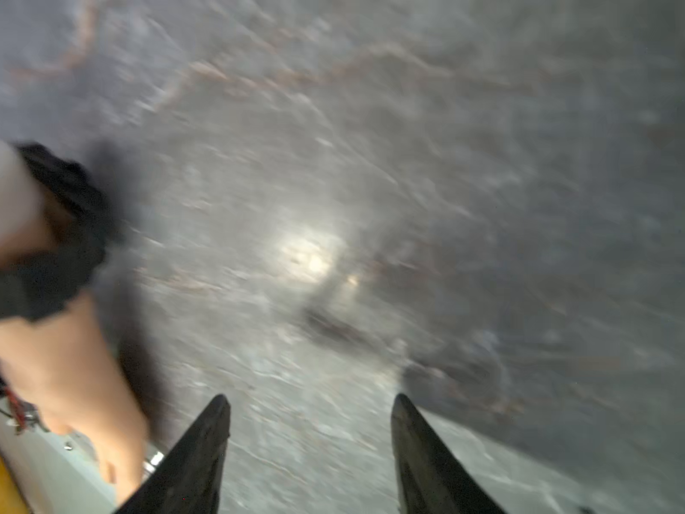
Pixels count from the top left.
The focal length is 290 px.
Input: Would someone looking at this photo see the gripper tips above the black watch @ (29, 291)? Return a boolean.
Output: false
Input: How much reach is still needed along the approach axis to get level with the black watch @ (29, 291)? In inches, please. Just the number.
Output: 1
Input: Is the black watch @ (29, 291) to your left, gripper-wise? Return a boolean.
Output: true
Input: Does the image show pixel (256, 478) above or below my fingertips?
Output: below
